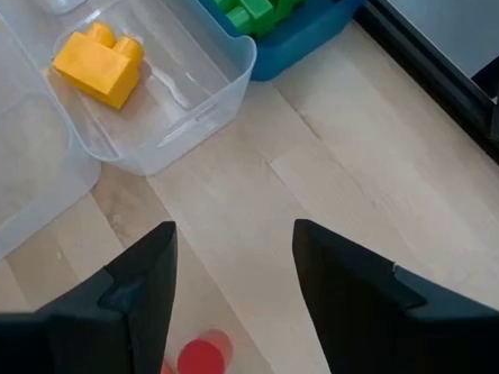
- L/R offset to the yellow block @ (x=99, y=65) from the tips? Use inches. Round it.
- left 4 inches
- Would moving the gripper 5.2 inches in its pointing direction leave it still before the yellow block @ (x=99, y=65)?
- yes
- Which way should you move, and how far in each direction, so you point directly at the red block @ (x=202, y=358)? Use inches. Round it.
- left 0 inches, then down 5 inches
